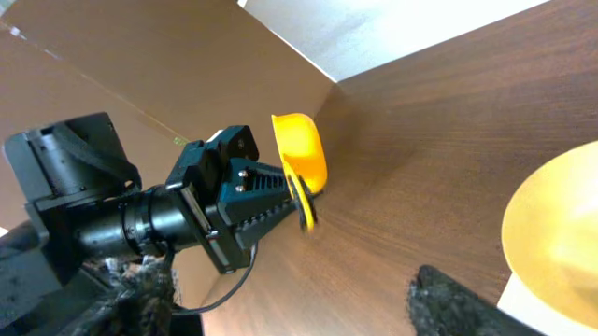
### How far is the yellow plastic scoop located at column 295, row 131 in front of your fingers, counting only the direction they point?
13.6cm

